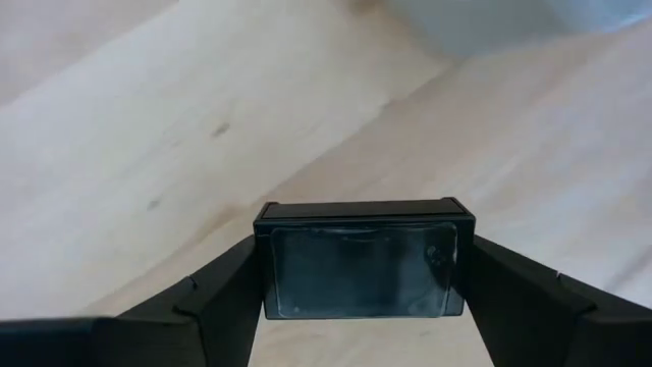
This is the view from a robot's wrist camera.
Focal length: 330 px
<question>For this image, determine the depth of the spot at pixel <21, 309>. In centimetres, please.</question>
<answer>Around 14.8 centimetres.</answer>
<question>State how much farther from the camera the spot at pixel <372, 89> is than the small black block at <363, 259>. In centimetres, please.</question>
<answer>Approximately 8.0 centimetres.</answer>
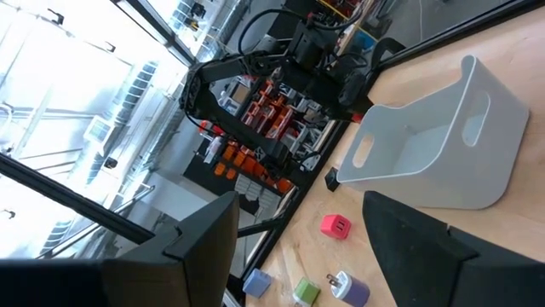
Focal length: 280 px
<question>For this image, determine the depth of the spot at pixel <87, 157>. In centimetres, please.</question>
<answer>Around 390.9 centimetres.</answer>
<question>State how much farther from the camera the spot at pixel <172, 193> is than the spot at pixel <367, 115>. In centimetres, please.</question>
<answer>Approximately 444.4 centimetres.</answer>
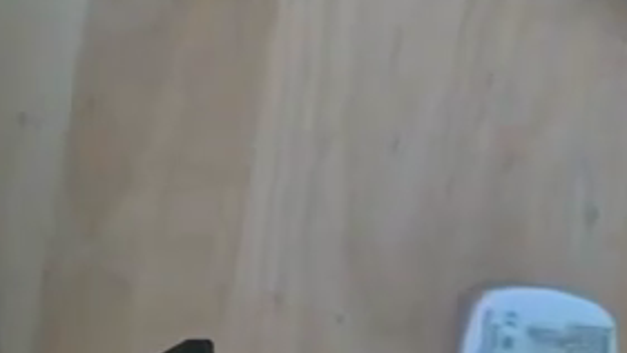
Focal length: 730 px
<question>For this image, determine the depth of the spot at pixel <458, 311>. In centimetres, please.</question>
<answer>Around 17.4 centimetres.</answer>
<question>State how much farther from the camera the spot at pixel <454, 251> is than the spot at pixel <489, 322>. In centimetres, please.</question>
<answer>Approximately 3.8 centimetres.</answer>
